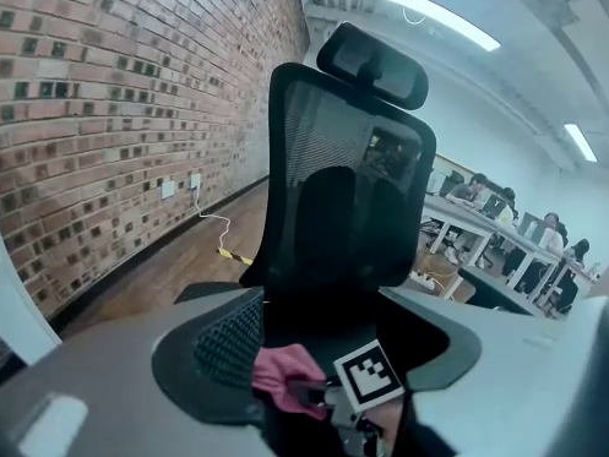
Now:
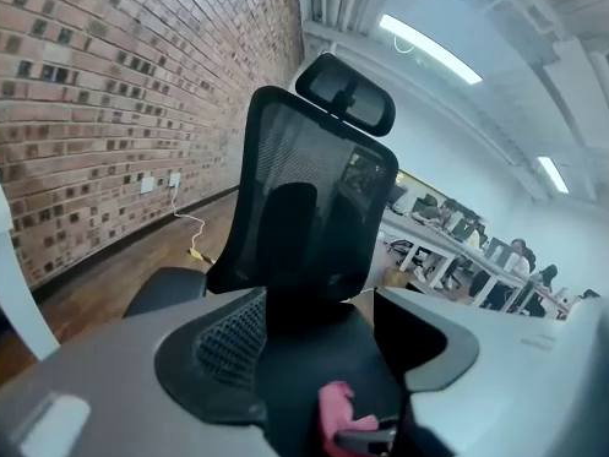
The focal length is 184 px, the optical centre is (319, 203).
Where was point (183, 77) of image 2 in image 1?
[190, 75]
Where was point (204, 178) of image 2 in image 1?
[225, 176]
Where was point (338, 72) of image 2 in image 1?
[361, 43]
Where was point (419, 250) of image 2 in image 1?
[449, 230]
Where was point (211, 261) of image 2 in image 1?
[242, 259]
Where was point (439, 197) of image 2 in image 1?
[465, 174]
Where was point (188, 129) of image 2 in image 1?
[202, 128]
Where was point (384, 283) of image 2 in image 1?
[416, 267]
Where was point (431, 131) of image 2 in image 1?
[451, 104]
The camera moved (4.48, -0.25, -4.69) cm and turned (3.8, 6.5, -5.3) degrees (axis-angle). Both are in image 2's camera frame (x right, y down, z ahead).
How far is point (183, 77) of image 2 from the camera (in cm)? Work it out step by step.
Match in image 1: (190, 75)
Lens distortion: too large to triangulate
Estimated depth ≈ 75.3 cm
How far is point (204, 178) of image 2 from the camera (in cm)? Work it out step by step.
Match in image 1: (225, 176)
Lens distortion: too large to triangulate
Estimated depth ≈ 147.0 cm
